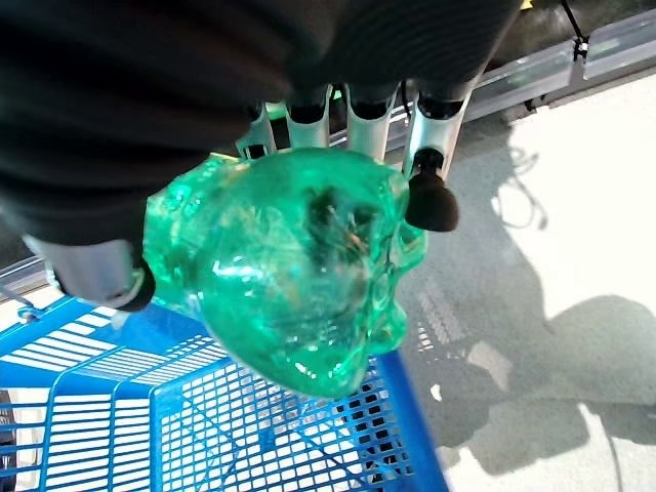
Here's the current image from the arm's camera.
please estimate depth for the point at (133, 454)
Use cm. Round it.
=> 43 cm.
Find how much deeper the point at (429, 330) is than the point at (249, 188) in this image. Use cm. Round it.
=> 43 cm.
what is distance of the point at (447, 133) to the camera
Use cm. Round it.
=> 13 cm.
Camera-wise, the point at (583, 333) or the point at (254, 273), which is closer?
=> The point at (254, 273).
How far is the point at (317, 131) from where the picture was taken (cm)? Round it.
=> 15 cm.
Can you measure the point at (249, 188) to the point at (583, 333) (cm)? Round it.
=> 57 cm.
